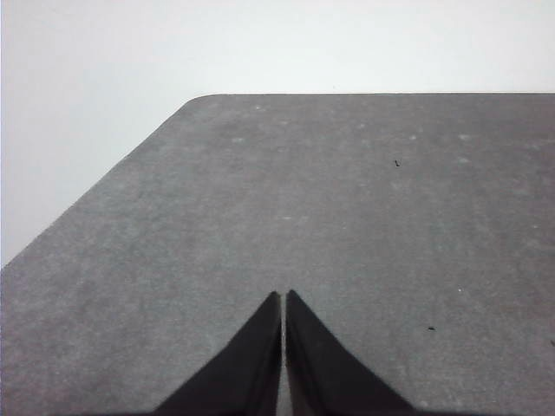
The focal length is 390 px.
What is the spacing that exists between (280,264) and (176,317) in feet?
0.295

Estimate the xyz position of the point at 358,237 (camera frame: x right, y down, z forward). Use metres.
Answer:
(0.066, 0.025, 0.347)

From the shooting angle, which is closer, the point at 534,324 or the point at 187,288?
the point at 534,324

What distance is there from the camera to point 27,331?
27.3 cm

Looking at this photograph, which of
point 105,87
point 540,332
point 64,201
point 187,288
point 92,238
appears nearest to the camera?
point 540,332

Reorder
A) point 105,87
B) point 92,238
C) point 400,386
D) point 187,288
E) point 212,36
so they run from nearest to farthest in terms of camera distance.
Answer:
point 400,386 < point 187,288 < point 92,238 < point 212,36 < point 105,87

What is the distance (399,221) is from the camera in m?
0.364

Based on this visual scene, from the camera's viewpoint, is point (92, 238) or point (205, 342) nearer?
point (205, 342)

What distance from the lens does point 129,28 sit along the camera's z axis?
0.678 meters

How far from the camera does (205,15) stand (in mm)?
656

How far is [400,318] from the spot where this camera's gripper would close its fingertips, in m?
0.171

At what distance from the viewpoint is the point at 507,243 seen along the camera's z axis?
13.03 inches

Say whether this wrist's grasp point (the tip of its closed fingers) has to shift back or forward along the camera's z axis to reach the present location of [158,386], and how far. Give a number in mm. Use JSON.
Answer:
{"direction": "forward", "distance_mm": 110}

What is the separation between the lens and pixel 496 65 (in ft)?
2.105

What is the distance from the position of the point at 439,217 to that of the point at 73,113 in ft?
2.312

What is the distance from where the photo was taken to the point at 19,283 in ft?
1.031

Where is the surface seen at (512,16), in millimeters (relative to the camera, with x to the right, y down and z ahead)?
(351, -295, 604)

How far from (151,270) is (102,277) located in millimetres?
38

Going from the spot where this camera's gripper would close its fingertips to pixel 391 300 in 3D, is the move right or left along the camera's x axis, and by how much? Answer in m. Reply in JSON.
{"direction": "right", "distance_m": 0.076}

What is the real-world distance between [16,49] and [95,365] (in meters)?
0.706

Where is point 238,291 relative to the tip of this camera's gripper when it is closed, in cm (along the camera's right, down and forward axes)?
(-3.5, 3.3, 17.3)

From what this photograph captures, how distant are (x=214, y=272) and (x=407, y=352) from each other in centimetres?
15.4

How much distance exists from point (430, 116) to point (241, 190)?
33.0 centimetres

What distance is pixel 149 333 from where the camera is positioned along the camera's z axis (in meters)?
0.267

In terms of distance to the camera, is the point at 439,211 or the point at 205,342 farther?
the point at 439,211

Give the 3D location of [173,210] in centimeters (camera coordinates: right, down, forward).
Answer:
(-11.2, 0.2, 39.8)

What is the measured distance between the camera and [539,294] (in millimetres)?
282
